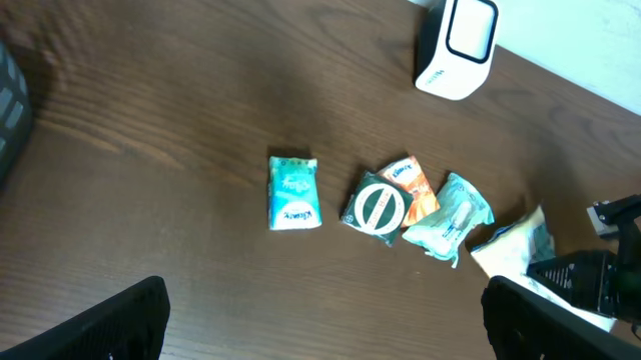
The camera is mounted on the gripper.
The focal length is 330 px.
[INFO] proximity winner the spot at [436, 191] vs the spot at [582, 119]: the spot at [436, 191]
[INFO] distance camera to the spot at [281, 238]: 351 millimeters
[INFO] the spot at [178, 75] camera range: 351 millimeters
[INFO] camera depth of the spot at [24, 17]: 312 millimeters
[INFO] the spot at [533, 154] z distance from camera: 521 millimeters
